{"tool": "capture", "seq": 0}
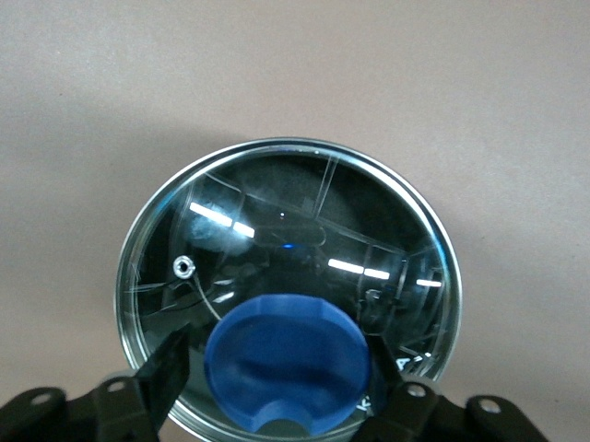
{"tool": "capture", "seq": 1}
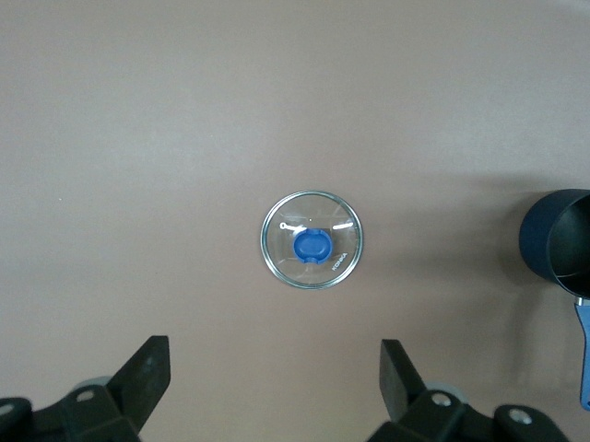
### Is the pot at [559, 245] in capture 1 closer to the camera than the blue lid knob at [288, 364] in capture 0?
No

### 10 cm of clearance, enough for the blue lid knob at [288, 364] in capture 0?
Yes

